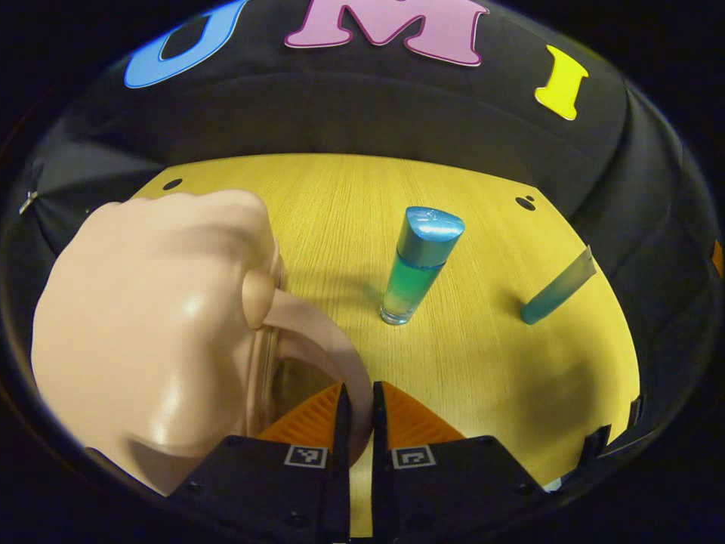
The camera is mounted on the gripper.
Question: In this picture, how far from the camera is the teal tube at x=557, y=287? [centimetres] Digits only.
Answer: 20

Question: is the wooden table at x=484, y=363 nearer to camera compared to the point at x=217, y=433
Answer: No.

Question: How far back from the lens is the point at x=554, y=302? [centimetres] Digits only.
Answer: 20

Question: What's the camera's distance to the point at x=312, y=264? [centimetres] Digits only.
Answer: 30

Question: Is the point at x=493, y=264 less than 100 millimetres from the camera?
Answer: No.

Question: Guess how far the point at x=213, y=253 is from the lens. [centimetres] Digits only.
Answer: 10

